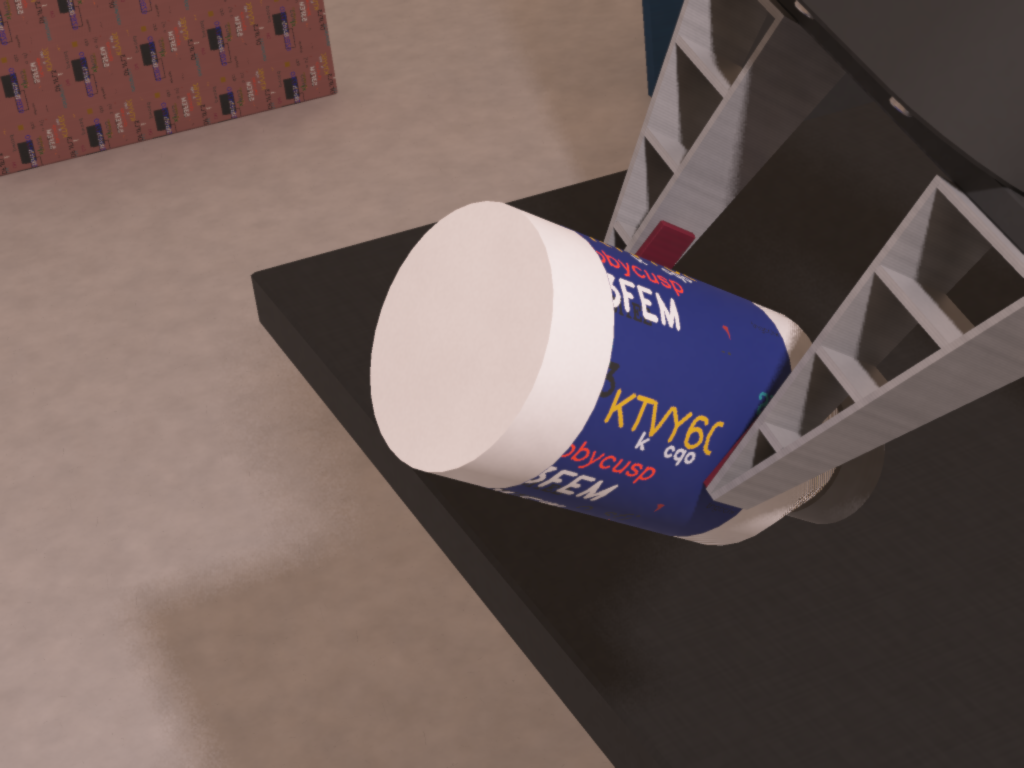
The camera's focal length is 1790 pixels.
(1) depth of the bottle at (586, 378)
Solution: 12.5 inches
(2) Between point (17, 681) and point (953, 450), which is further from where the shot was taken?
Solution: point (17, 681)
(3) How far is point (818, 512) from where the picture was taken?
Solution: 15.2 inches
(4) How far apart, point to point, are point (818, 512) and the bottle at (586, 378)?
Solution: 3.6 inches
(5) Point (71, 456) vs point (594, 470), which is nearer the lens?
Solution: point (594, 470)
(6) What is the depth value of point (492, 267)?
Solution: 12.9 inches
(7) Could you estimate how far point (1001, 107) is from the camera?
Solution: 11.7 inches
